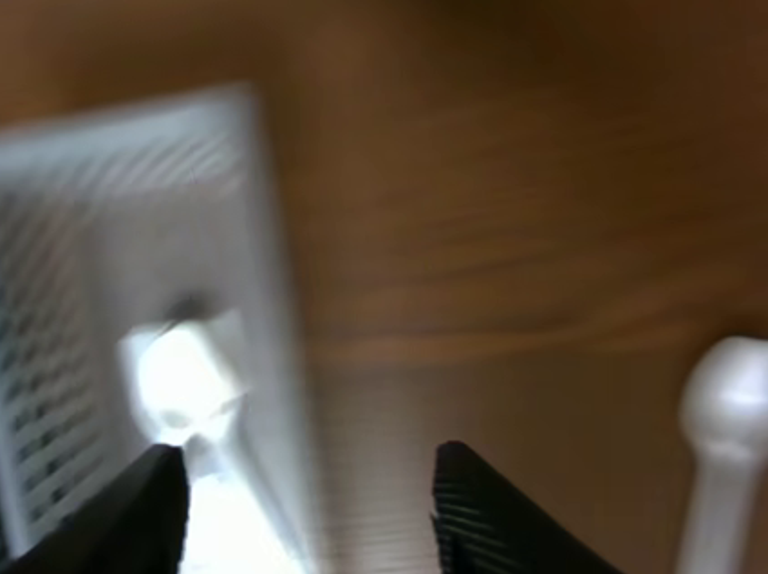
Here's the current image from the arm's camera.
The gripper's remaining advance to be level with the white basket located at 107,212 is 24.1 cm.
The left-right offset of the white basket located at 107,212 with respect to the end effector is 10.9 cm left.
Measured left/right from the fingertips, the white spoon located at 749,398 sits 23.1 cm right.
The gripper's remaining advance to be level with the white spoon located at 749,398 is 17.7 cm.
